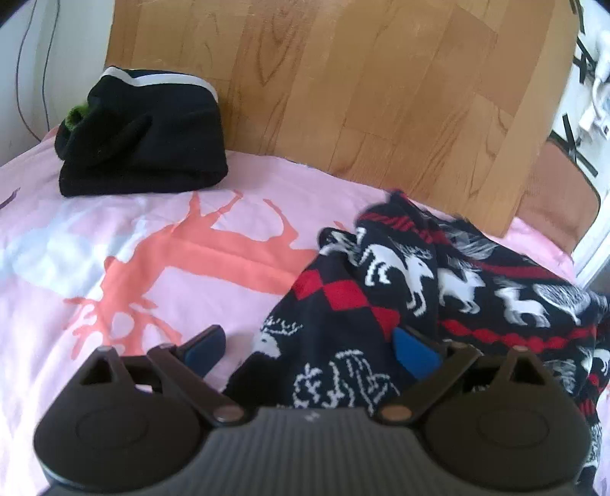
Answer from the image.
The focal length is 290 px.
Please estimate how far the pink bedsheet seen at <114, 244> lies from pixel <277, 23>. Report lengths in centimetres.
32.9

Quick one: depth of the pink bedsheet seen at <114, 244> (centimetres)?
16.5

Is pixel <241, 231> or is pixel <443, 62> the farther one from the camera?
pixel <443, 62>

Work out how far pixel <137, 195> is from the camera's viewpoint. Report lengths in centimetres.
21.3

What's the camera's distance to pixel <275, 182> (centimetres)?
32.1

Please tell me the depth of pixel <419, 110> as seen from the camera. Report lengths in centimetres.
35.0

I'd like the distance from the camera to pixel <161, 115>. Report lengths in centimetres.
21.7

